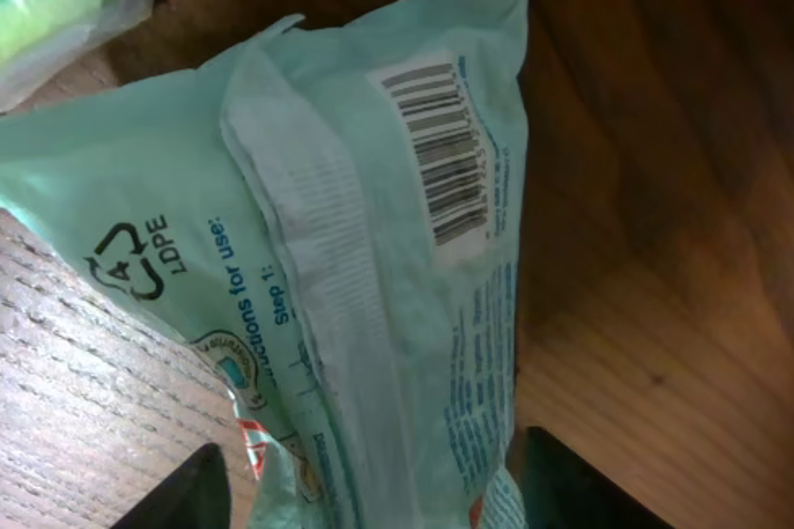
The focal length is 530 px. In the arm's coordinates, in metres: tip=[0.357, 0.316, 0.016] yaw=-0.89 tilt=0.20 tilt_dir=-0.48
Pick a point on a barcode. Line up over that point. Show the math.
Barcode: at (423, 88)
Where the gripper would land: (358, 483)
Error right in the image ≈ 0.009 m
Error up in the image ≈ 0.066 m
Image right, in the arm's axes = (cos(yaw), sin(yaw)) = (cos(-0.89), sin(-0.89)) = (0.629, -0.777)
Image up, in the arm's axes = (-sin(yaw), cos(yaw)) = (0.777, 0.629)
Move = error right × image right + error up × image up = 0.009 × (0.629, -0.777) + 0.066 × (0.777, 0.629) = (0.057, 0.035) m
Goal = tip + move = (0.357, 0.316) + (0.057, 0.035) = (0.414, 0.351) m
Length of the move = √(0.057² + 0.035²) = 0.067 m
Lined up before the move (within 0.02 m)? 0.067 ≥ 0.02, so no
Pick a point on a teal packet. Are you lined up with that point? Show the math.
Teal packet: at (275, 192)
Where the gripper would land: (358, 483)
Error right in the image ≈ -0.013 m
Error up in the image ≈ 0.053 m
Image right, in the arm's axes = (cos(yaw), sin(yaw)) = (cos(-0.89), sin(-0.89)) = (0.629, -0.777)
Image up, in the arm's axes = (-sin(yaw), cos(yaw)) = (0.777, 0.629)
Move = error right × image right + error up × image up = -0.013 × (0.629, -0.777) + 0.053 × (0.777, 0.629) = (0.033, 0.043) m
Goal = tip + move = (0.357, 0.316) + (0.033, 0.043) = (0.390, 0.359) m
Length of the move = √(0.033² + 0.043²) = 0.054 m
Lined up (within 0.02 m)? 0.054 ≥ 0.02, so no
